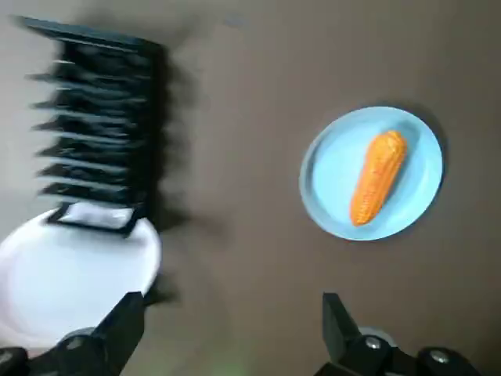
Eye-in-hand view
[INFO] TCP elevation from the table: 27cm
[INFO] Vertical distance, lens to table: 40cm
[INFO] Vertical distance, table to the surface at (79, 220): 5cm
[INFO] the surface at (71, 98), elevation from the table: 3cm
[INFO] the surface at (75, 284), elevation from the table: 10cm
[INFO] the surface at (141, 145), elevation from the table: 3cm
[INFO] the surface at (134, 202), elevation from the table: 4cm
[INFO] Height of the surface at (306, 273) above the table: 0cm
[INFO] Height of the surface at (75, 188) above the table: 6cm
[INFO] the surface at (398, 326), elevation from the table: 0cm
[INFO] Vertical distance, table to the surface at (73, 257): 7cm
